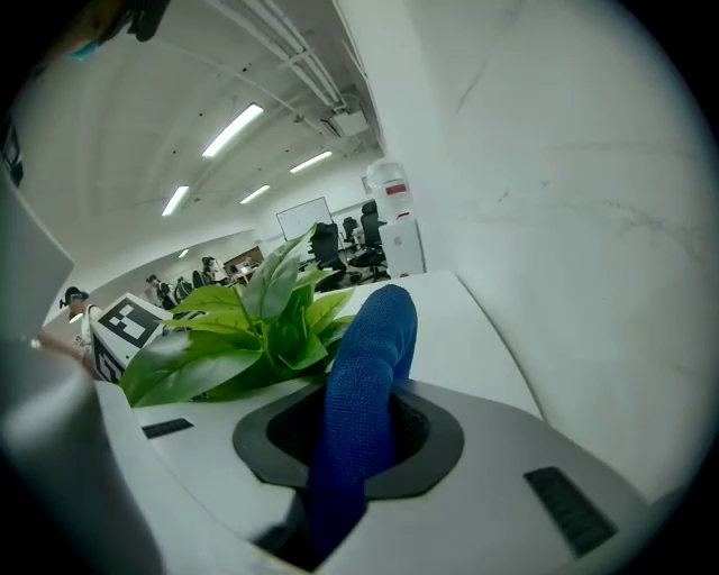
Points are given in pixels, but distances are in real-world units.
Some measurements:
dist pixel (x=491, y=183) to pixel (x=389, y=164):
123cm
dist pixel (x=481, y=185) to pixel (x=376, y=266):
228cm
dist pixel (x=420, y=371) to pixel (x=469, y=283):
25cm
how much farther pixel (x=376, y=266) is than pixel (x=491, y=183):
230cm
